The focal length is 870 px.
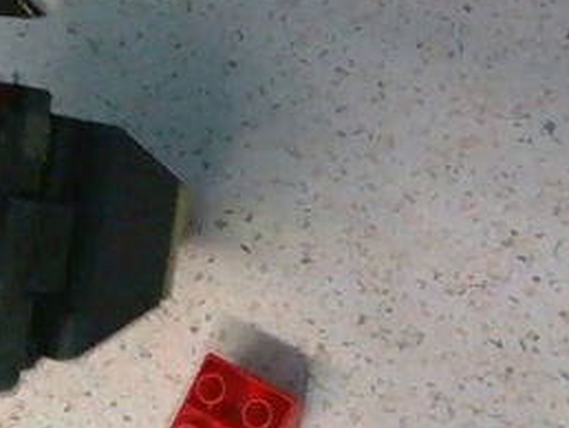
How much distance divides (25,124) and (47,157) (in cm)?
1.3

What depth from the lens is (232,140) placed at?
0.294 m

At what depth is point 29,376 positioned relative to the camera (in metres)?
0.303

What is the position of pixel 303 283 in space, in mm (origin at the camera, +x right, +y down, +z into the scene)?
(7, 22, 277)

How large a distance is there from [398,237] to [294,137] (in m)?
0.048

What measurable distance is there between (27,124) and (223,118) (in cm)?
10.9

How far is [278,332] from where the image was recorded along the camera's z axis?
27.7 centimetres

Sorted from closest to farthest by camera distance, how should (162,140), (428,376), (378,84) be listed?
(428,376) → (378,84) → (162,140)

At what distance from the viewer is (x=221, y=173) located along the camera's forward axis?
293 mm

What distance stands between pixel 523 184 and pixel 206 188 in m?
0.104

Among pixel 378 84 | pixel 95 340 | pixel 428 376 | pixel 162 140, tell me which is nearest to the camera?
pixel 95 340

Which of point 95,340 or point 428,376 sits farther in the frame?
point 428,376

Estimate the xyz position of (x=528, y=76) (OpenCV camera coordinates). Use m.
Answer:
(0.077, -0.044, 0.264)

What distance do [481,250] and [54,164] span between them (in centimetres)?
12.7

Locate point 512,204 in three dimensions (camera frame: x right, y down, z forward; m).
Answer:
(0.070, -0.003, 0.259)

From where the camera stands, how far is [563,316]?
24.9 centimetres

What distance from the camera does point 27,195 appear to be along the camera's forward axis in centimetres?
19.6

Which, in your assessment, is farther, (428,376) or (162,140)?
(162,140)

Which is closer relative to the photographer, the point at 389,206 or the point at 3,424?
the point at 389,206

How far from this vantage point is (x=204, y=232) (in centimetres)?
29.1

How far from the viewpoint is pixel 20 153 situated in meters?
0.193

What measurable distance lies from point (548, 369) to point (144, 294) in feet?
0.386

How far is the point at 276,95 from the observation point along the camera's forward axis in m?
0.291
